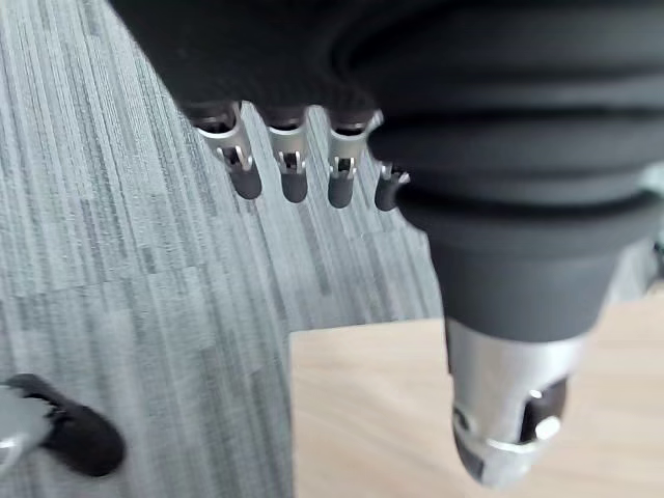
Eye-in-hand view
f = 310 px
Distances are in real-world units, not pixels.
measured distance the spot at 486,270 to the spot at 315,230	71.9 centimeters
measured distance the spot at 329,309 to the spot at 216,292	25.4 centimeters
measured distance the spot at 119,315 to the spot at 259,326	23.3 centimeters
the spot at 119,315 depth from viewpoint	50.3 centimeters
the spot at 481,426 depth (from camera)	5.8 centimeters
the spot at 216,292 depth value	59.4 centimeters
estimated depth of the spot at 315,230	75.6 centimeters
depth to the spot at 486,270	4.4 centimeters
